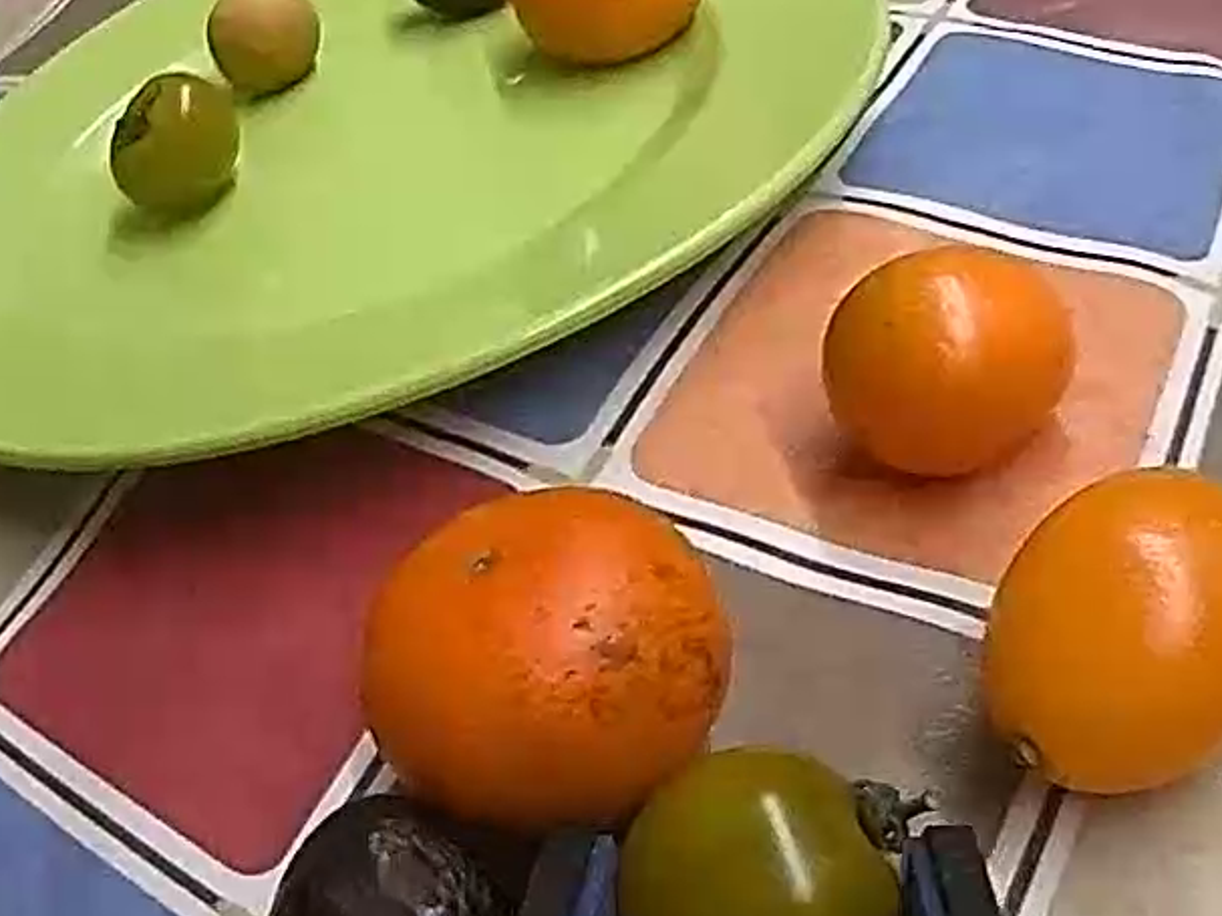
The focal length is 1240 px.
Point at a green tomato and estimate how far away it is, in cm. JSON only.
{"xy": [753, 890], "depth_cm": 11.2}
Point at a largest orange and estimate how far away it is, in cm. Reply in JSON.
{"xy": [542, 665], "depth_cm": 11.8}
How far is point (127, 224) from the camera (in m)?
0.234
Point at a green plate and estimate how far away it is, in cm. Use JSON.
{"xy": [441, 200], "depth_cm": 22.2}
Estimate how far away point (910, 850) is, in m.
0.115
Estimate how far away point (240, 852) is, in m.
0.142
